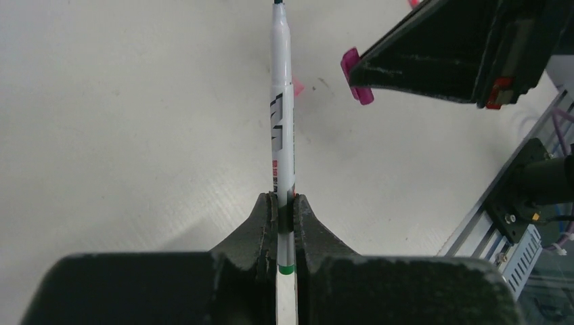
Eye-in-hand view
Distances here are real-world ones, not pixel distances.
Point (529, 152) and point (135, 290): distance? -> around 23.0 inches
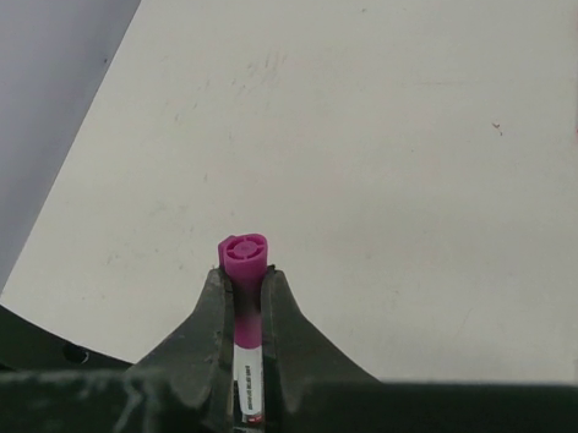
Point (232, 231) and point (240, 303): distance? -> around 12.8 inches
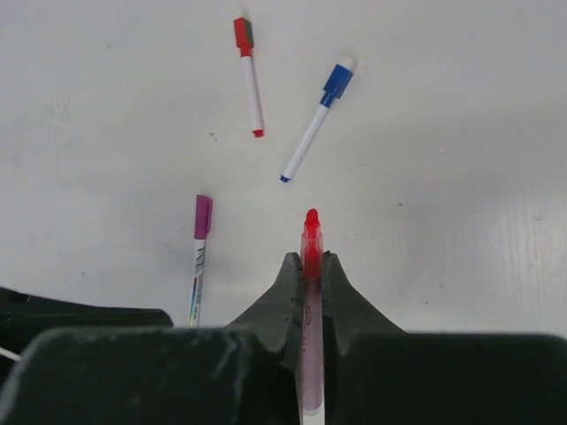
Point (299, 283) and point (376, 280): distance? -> around 8.0 inches
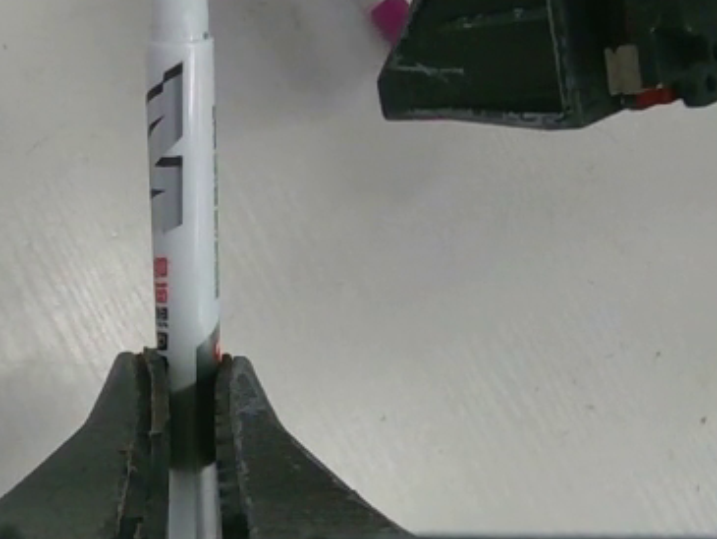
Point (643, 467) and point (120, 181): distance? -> around 7.9 inches
